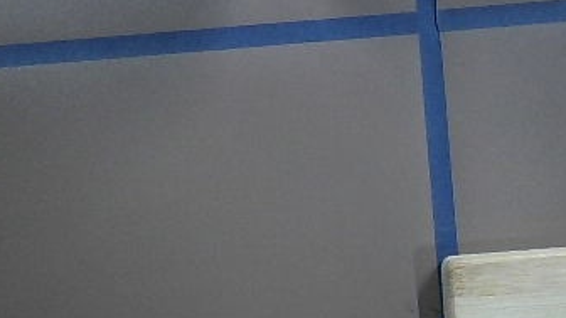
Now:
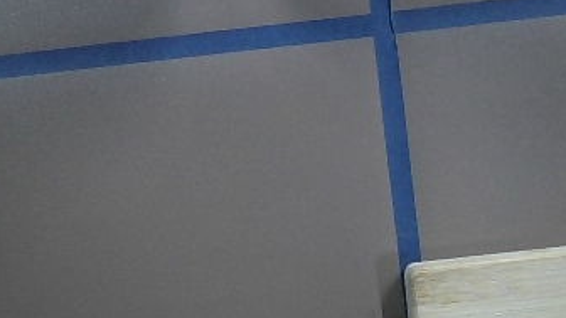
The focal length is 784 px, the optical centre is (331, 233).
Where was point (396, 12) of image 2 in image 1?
[441, 11]
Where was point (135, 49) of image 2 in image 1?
[186, 39]
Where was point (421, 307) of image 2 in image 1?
[458, 298]
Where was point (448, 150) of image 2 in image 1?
[488, 147]
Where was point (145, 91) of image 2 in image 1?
[195, 80]
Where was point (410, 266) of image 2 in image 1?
[447, 259]
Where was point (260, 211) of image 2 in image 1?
[302, 200]
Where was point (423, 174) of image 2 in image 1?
[463, 169]
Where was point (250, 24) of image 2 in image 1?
[298, 18]
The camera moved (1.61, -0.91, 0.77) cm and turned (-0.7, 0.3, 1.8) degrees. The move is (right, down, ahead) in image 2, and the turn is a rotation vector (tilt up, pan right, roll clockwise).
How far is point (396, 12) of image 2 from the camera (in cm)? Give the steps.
Match in image 1: (441, 11)
Lens distortion: small
Corrected for the turn = (441, 11) rotated by (0.7, -0.3, -1.8) degrees = (430, -3)
Disparity in x = 430 - 396 = 34 px
Pixels from centre = 430 - 331 = 99 px
Depth = (focal length · move right - pixels from centre · move ahead) / disparity = (784 · 1.61 - 99 · 0.77) / 34 = (1262.24 - 76.23) / 34 = 1186.01 / 34 = 34.9 cm
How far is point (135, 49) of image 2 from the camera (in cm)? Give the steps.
Match in image 1: (186, 39)
Lens distortion: small
Corrected for the turn = (186, 39) rotated by (0.7, -0.3, -1.8) degrees = (175, 33)
Disparity in x = 175 - 135 = 40 px
Pixels from centre = 175 - 331 = -156 px
Depth = (focal length · move right - pixels from centre · move ahead) / disparity = (784 · 1.61 - (-156) · 0.77) / 40 = (1262.24 - (-120.12)) / 40 = 1382.36 / 40 = 34.6 cm
